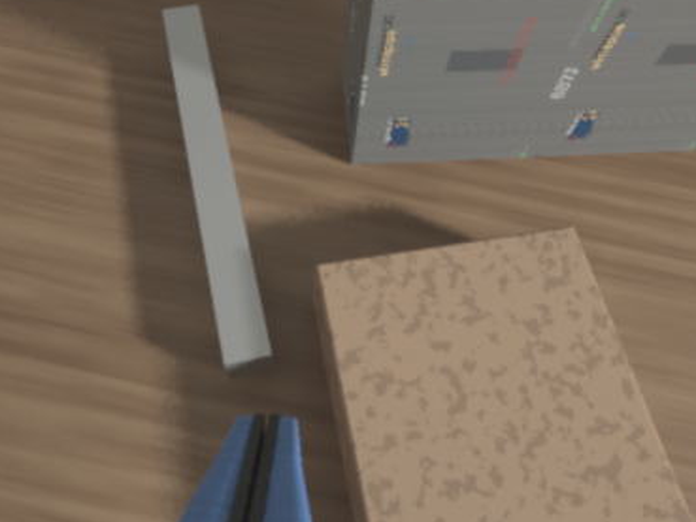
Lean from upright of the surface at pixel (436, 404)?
About 90°

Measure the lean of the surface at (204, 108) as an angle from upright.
About 90°

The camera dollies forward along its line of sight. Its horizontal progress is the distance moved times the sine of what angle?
About 27°

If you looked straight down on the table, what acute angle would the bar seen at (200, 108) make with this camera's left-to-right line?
About 76°

